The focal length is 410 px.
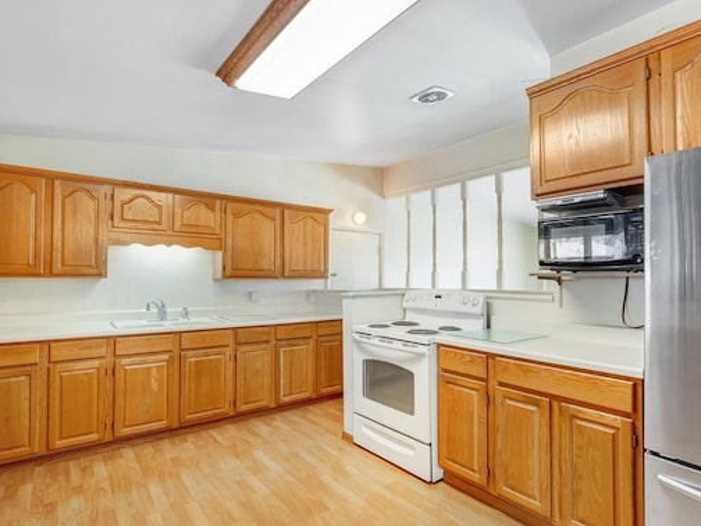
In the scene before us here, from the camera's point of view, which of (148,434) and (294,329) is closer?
(148,434)

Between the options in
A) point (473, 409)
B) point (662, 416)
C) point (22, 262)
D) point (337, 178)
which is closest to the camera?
point (662, 416)

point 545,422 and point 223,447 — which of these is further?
point 223,447

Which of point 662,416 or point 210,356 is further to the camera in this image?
point 210,356

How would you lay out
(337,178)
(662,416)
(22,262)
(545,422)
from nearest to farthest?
(662,416), (545,422), (22,262), (337,178)

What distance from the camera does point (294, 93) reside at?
2.56 m

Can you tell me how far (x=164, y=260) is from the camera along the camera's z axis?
3768 millimetres

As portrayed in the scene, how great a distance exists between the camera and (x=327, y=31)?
6.20 ft

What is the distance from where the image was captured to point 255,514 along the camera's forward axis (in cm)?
215

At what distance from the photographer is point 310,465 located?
107 inches

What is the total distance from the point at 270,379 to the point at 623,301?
2747mm

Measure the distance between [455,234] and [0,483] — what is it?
4207 mm

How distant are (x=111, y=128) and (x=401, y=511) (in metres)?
3.40

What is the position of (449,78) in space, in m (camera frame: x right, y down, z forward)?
(0.61, -1.13, 2.55)

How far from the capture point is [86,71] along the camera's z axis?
7.85 feet

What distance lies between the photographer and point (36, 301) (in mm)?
3229

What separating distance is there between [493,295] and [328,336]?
171 centimetres

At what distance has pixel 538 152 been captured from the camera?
89.4 inches

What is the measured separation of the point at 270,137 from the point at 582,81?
2.46 m

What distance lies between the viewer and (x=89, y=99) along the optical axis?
9.01 feet

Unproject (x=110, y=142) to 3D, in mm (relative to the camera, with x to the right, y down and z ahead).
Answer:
(-2090, -1044, 3610)

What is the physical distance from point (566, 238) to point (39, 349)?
10.8 ft

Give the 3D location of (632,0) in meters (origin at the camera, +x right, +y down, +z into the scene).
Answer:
(1.28, -1.19, 1.88)
